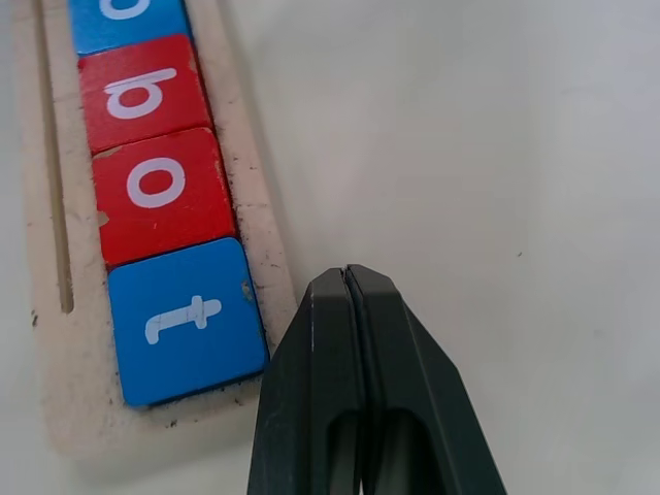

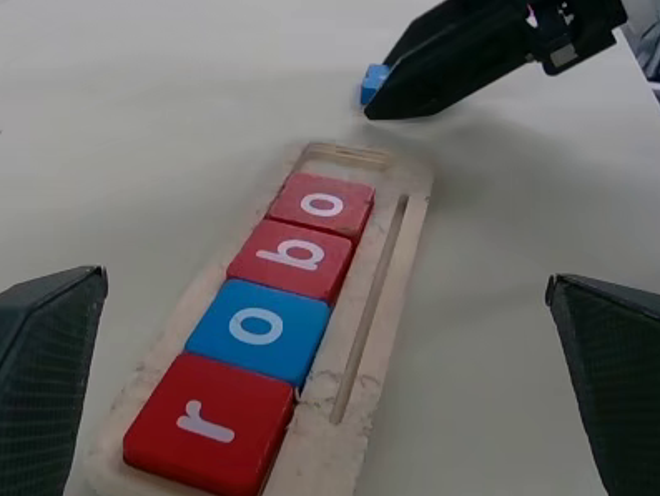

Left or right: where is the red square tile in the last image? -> left
